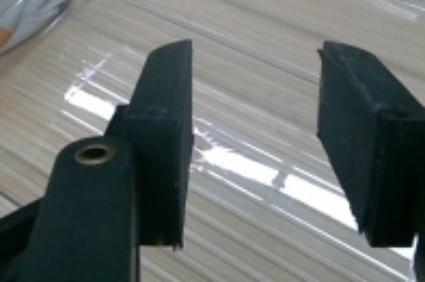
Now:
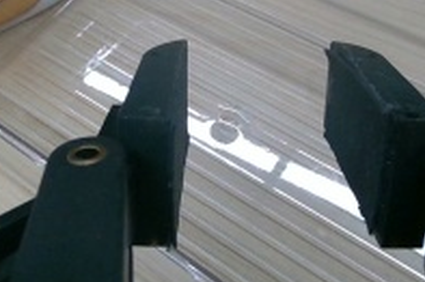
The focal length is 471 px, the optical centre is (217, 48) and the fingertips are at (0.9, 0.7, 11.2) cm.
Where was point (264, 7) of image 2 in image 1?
[226, 33]
